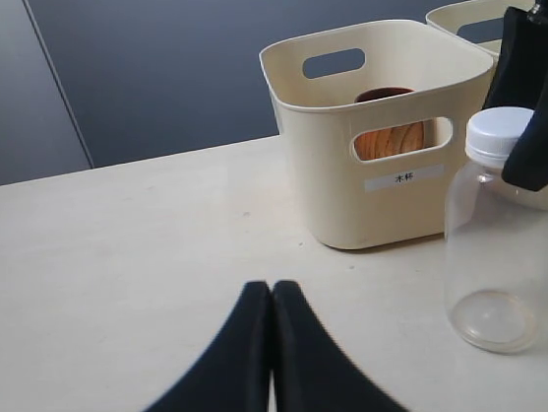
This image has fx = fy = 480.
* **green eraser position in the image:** no green eraser in view
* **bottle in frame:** yes
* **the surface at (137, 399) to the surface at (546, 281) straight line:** 29 centimeters
